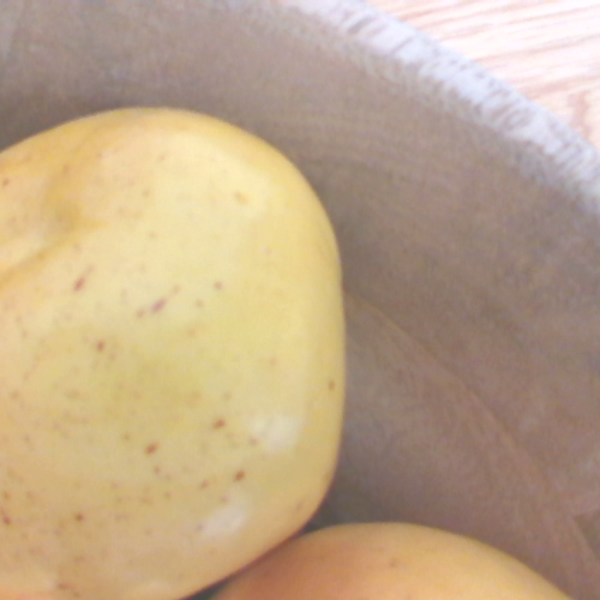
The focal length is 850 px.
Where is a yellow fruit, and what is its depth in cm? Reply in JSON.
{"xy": [93, 366], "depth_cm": 9.9}
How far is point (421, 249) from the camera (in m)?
0.14
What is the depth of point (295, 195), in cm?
11.4
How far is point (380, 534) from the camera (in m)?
0.14
